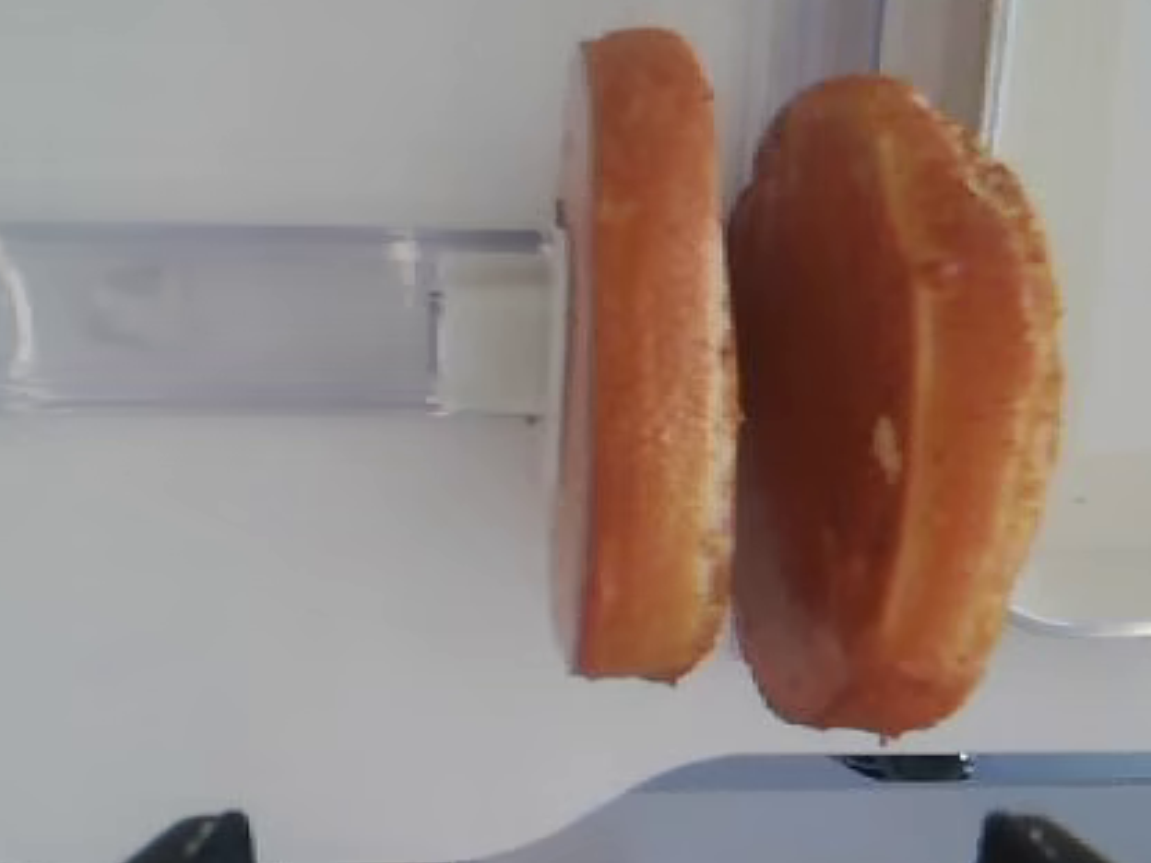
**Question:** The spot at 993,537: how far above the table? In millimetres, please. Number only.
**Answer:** 100

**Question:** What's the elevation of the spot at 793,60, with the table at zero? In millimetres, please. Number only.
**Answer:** 0

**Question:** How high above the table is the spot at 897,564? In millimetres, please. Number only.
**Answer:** 97

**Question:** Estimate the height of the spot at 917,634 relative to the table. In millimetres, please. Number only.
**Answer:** 97

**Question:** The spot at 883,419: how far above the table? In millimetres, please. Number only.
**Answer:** 91

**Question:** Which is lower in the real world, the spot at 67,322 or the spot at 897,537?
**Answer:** spot at 67,322

